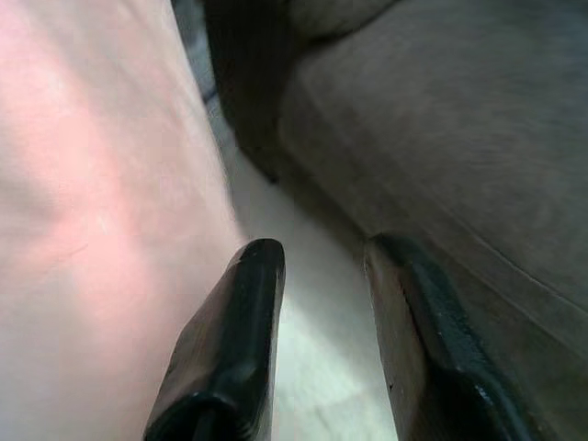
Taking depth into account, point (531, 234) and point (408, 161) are 15 centimeters apart.
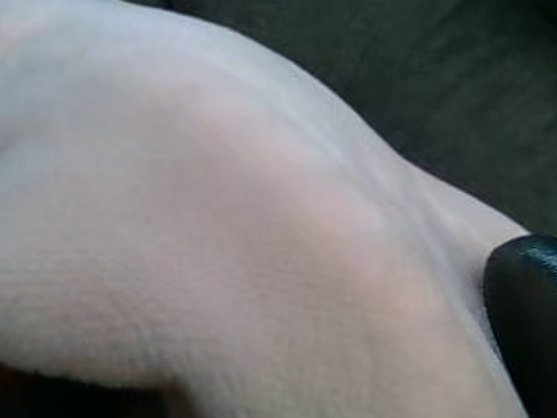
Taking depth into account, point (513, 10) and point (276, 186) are 47 centimeters apart.
